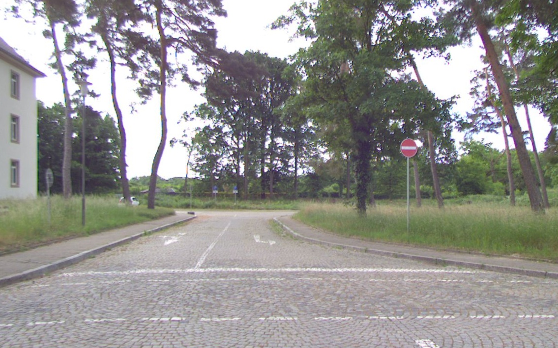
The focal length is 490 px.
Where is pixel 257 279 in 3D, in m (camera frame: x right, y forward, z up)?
(-0.38, 8.75, -1.83)

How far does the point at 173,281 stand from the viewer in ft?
28.3

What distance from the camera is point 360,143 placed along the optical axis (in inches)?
822

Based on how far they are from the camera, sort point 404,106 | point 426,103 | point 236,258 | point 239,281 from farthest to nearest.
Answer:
1. point 404,106
2. point 426,103
3. point 236,258
4. point 239,281

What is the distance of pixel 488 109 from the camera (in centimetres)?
5936

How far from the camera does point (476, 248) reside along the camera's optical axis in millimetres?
12889

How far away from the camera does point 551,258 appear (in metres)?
11.2

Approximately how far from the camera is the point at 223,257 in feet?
39.6

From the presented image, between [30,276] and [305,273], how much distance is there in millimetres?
5405

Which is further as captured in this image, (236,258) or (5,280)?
(236,258)

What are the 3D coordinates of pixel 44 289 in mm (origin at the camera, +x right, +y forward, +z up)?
(-3872, 8232, -1850)

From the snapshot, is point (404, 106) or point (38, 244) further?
point (404, 106)

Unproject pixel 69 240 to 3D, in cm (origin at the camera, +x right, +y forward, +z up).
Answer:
(-653, 1553, -203)

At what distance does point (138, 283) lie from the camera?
8470 mm

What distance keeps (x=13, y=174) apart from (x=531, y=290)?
140ft

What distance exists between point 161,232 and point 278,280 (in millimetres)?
12638

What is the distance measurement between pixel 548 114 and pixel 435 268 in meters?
16.2

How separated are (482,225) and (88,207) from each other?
55.9ft

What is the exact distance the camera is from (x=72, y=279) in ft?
30.7

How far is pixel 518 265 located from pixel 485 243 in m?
2.10

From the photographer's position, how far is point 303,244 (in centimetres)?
1608

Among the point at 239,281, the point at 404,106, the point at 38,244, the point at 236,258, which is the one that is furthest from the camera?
the point at 404,106

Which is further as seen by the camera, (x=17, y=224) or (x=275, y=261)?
(x=17, y=224)
